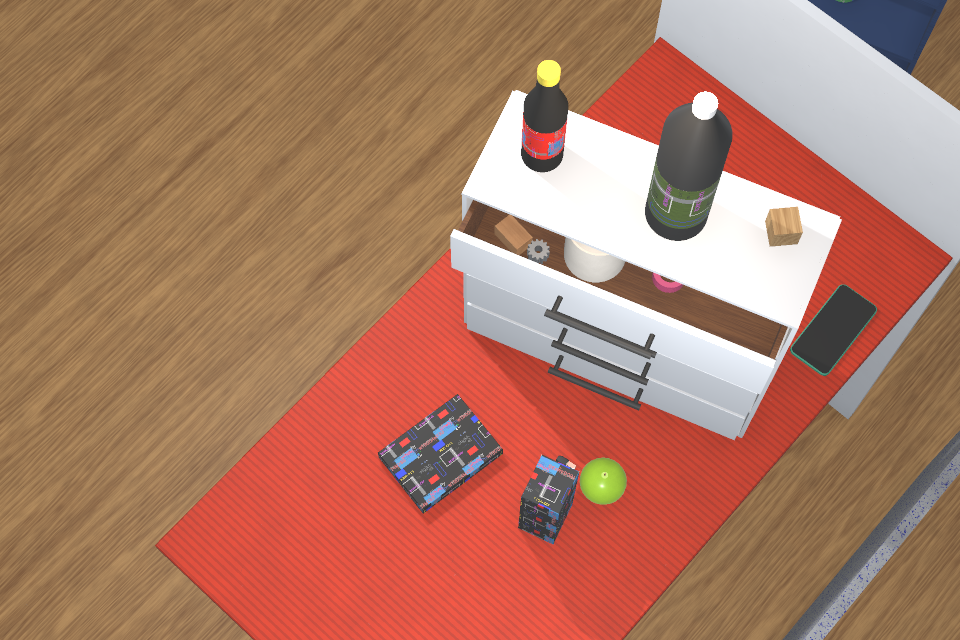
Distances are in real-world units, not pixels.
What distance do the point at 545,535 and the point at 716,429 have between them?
33.4cm

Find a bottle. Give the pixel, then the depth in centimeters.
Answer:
(688,168), 203.3 centimeters

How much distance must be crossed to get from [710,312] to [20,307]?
1.931m

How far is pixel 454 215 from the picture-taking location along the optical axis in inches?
148.21

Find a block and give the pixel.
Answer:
[783, 226]

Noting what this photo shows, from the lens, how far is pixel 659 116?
9.411ft

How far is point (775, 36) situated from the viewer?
8.717 feet

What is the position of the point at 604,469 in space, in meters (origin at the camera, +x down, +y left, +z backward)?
(0.237, -0.197, -2.560)

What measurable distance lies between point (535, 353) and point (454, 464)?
0.764 ft

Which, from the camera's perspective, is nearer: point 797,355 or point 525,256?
point 525,256

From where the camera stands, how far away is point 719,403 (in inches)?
99.31

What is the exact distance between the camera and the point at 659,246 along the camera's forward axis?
223.2 cm

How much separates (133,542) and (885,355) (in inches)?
64.07

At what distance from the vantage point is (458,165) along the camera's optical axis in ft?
12.507

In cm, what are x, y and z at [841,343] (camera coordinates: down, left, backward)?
(3.9, -60.4, -270.3)

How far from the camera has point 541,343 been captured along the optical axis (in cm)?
262.2

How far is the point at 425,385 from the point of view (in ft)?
8.802

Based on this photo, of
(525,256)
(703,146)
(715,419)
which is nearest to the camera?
(703,146)

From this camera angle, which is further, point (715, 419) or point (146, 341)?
point (146, 341)
